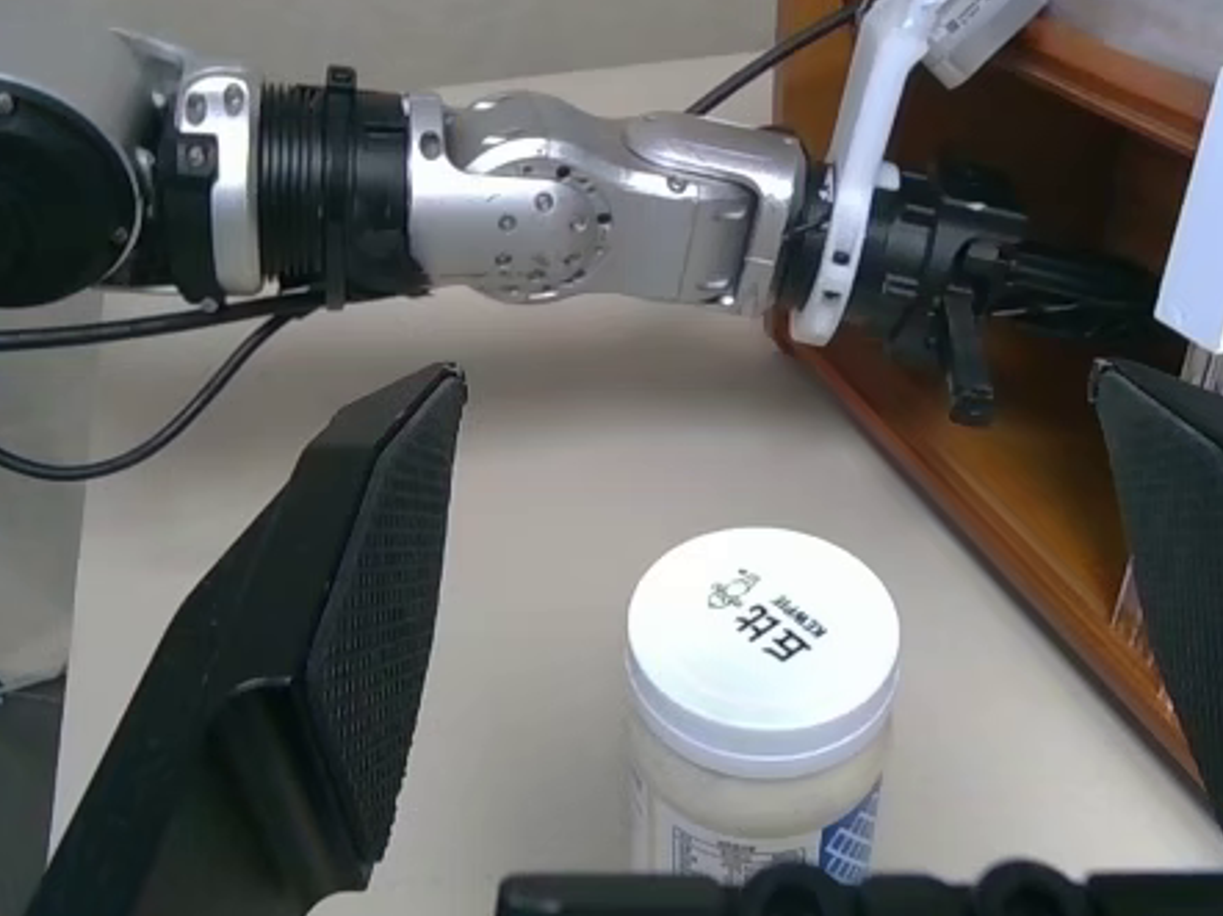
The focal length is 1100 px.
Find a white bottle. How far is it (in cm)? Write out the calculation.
Position in the image: (765, 635)
Endpoints: (632, 705), (889, 705)
Size in pixels = 889 - 632 = 257 px
True size ≈ 4.8 cm
Depth = focal length · true size / size in pixels = 1100 · 4.8 / 257 = 20.5 cm
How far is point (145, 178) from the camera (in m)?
0.269
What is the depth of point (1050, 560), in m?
0.328
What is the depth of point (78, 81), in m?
0.256
